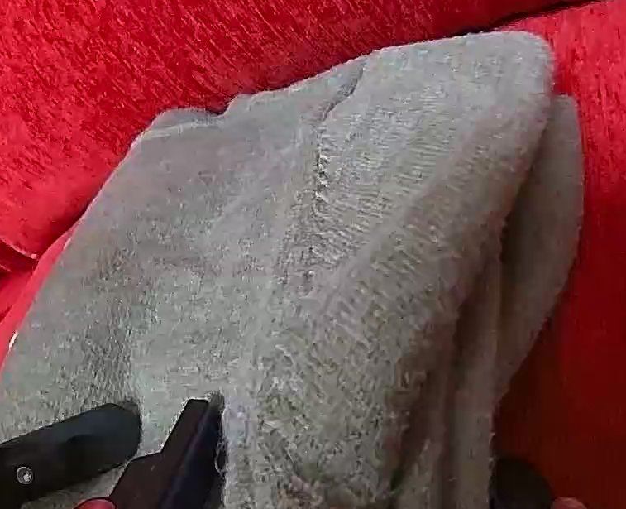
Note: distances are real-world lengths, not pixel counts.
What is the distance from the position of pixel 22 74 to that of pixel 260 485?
11.70 inches

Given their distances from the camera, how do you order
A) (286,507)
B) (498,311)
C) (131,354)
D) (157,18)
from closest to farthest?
1. (286,507)
2. (498,311)
3. (131,354)
4. (157,18)

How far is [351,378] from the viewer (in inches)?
3.48

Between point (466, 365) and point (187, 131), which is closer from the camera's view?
point (466, 365)

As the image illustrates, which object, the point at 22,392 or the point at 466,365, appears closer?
the point at 466,365

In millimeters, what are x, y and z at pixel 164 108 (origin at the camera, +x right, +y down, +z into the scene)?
(-86, -85, 279)

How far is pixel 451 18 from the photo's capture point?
21.2 cm

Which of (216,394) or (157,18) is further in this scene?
(157,18)

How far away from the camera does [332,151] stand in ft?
0.47

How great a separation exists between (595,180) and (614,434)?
3.08 inches

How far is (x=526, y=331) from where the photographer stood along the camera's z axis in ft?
0.37

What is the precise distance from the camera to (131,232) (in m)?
0.19

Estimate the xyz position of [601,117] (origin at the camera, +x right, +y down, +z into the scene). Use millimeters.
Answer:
(97, -48, 149)

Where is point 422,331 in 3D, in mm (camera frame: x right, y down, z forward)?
(20, 14, 92)

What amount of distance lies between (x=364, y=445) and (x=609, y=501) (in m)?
0.06

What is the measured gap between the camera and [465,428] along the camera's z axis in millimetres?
89

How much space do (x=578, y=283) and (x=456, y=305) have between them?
0.05 metres

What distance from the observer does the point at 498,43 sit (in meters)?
0.15

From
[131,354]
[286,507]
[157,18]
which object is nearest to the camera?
[286,507]

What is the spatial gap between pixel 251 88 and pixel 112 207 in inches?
4.03

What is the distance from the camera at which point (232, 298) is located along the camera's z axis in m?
0.14

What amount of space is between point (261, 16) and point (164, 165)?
8.3cm

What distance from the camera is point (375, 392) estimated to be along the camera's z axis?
86 millimetres
